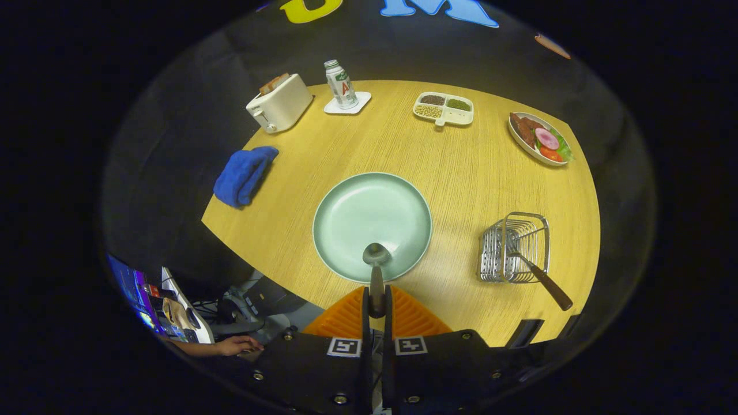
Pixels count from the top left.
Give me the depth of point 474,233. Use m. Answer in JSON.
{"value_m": 0.289}
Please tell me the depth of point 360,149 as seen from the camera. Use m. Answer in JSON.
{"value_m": 0.413}
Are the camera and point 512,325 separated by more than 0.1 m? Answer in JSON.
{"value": true}
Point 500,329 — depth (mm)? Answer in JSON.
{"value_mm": 208}
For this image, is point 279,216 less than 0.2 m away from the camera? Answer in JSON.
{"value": false}
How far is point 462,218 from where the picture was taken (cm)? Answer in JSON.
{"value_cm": 30.3}
